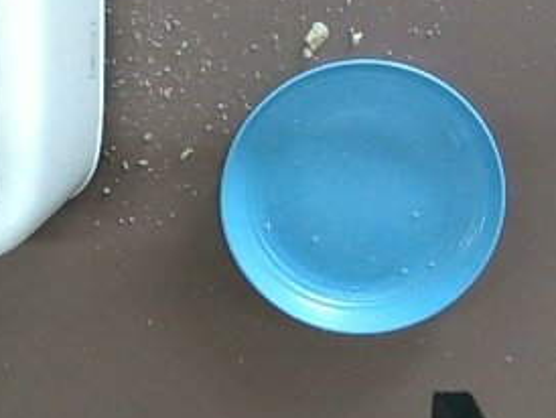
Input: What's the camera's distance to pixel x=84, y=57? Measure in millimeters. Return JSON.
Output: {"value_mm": 485}
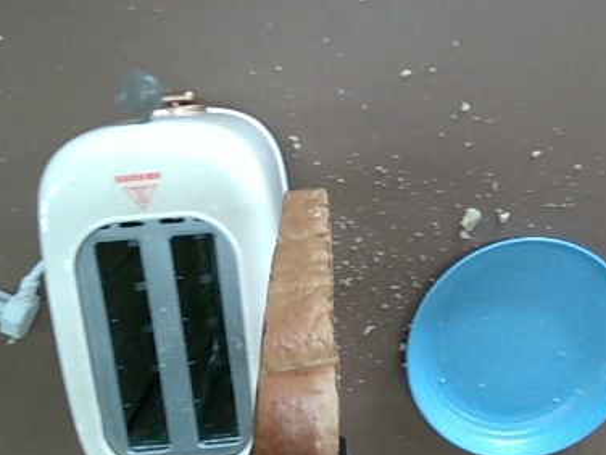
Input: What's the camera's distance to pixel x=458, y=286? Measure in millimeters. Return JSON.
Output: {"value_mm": 507}
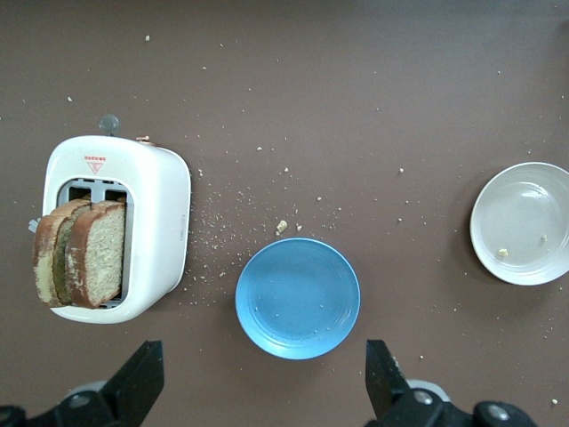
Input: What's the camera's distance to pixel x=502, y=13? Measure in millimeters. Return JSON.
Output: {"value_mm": 539}
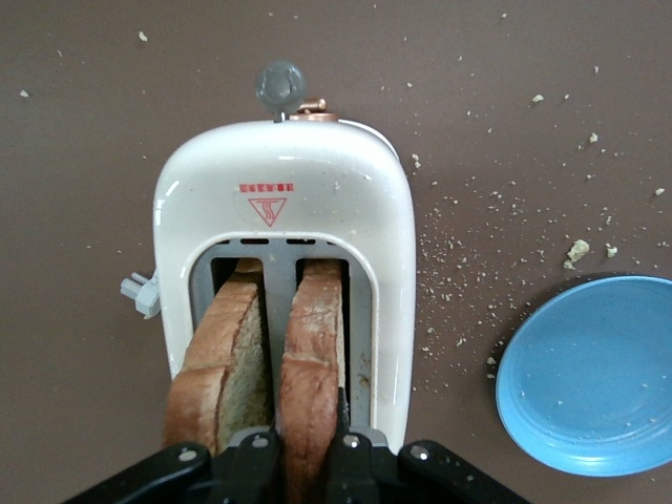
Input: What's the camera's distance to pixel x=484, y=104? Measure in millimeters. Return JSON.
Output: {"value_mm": 311}
